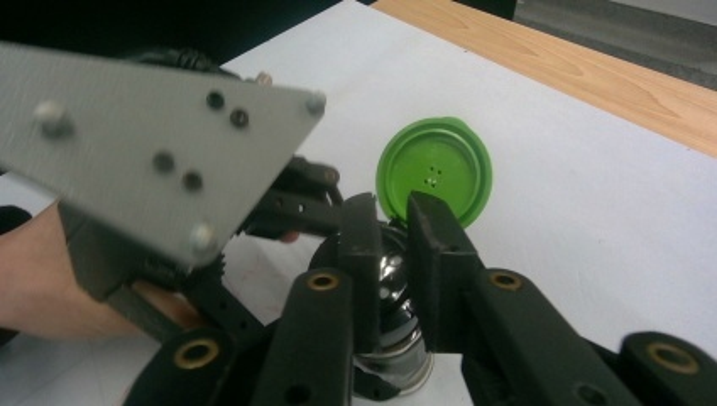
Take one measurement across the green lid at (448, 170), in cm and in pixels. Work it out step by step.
Physical span ≈ 3.8 cm
Opposite edges: (379, 161), (491, 177)
Span in pixels = √((491 − 379)² + (177 − 161)²) = 113 px
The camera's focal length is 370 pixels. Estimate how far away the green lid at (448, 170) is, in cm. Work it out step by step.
Depth = focal length × physical span / span in pixels = 370 × 3.8 / 113 = 12.4 cm
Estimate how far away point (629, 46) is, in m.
1.129
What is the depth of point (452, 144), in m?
0.126
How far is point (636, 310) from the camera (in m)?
0.193
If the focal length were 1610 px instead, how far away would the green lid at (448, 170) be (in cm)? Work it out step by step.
Depth = focal length × physical span / span in pixels = 1610 × 3.8 / 113 = 54.1 cm
